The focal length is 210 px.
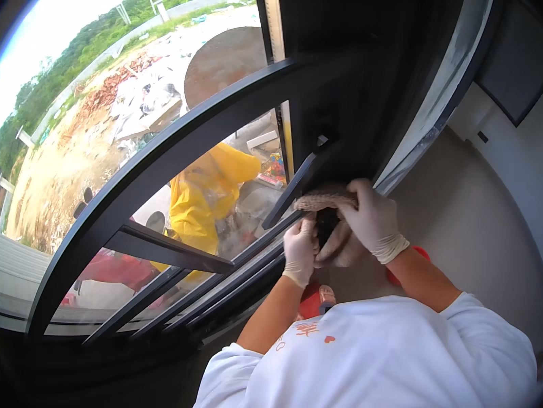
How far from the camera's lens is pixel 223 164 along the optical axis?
1143mm

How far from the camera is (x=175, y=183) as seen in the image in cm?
102.1

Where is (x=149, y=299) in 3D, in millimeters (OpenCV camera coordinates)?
(-150, 115, 202)

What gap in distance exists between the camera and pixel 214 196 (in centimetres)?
107.3

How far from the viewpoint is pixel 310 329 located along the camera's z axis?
9.29 inches

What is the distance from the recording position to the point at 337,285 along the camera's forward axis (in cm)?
179.7

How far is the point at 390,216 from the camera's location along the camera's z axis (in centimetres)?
28.0

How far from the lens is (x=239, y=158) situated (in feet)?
3.931

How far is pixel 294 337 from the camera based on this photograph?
228mm

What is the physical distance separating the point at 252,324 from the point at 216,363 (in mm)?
100

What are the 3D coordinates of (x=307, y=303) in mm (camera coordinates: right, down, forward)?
(206, 585, 1112)

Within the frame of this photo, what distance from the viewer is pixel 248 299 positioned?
650mm

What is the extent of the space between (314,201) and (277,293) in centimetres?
17.1

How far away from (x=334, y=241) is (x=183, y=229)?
695mm

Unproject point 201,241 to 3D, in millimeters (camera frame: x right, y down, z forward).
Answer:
(-321, 171, 905)
